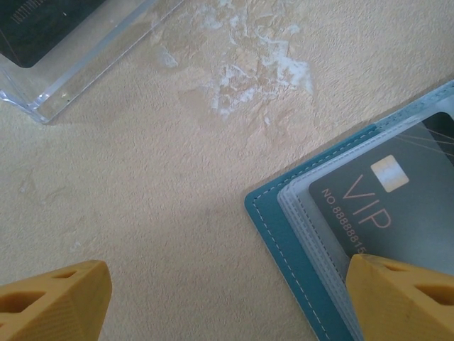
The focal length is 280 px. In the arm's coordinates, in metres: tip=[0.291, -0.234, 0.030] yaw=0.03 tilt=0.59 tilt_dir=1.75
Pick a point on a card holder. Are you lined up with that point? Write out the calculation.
Card holder: pixel (284, 241)
Spot straight below the gripper: (230, 260)
Error right in the image: about 0.021 m
Error up in the image: about 0.008 m
Image right, in the arm's axes = (cos(yaw), sin(yaw)) = (cos(0.03), sin(0.03)) = (1.000, 0.030)
Image up, in the arm's axes = (-sin(yaw), cos(yaw)) = (-0.030, 1.000)
Move = error right * image right + error up * image up = 0.021 * (1.000, 0.030) + 0.008 * (-0.030, 1.000) = (0.021, 0.009) m
Goal = tip + move = (0.291, -0.234) + (0.021, 0.009) = (0.312, -0.225) m
Length of the move = sqrt(0.021^2 + 0.009^2) = 0.023 m
Lined up (within 0.02 m)? 0.023 >= 0.02, so no
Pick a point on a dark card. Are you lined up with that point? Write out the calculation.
Dark card: pixel (397, 207)
Spot straight below the gripper: (230, 260)
Error right in the image: about 0.059 m
Error up in the image: about 0.021 m
Image right, in the arm's axes = (cos(yaw), sin(yaw)) = (cos(0.03), sin(0.03)) = (1.000, 0.030)
Image up, in the arm's axes = (-sin(yaw), cos(yaw)) = (-0.030, 1.000)
Move = error right * image right + error up * image up = 0.059 * (1.000, 0.030) + 0.021 * (-0.030, 1.000) = (0.058, 0.023) m
Goal = tip + move = (0.291, -0.234) + (0.058, 0.023) = (0.349, -0.211) m
Length of the move = sqrt(0.058^2 + 0.023^2) = 0.062 m
Lined up (within 0.02 m)? 0.062 >= 0.02, so no
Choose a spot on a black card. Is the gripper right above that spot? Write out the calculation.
Black card: pixel (42, 21)
Spot straight below the gripper: (230, 260)
Error right in the image: about -0.072 m
Error up in the image: about 0.091 m
Image right, in the arm's axes = (cos(yaw), sin(yaw)) = (cos(0.03), sin(0.03)) = (1.000, 0.030)
Image up, in the arm's axes = (-sin(yaw), cos(yaw)) = (-0.030, 1.000)
Move = error right * image right + error up * image up = -0.072 * (1.000, 0.030) + 0.091 * (-0.030, 1.000) = (-0.075, 0.089) m
Goal = tip + move = (0.291, -0.234) + (-0.075, 0.089) = (0.216, -0.145) m
Length of the move = sqrt((-0.075)^2 + 0.089^2) = 0.116 m
Lined up (within 0.02 m)? 0.116 >= 0.02, so no
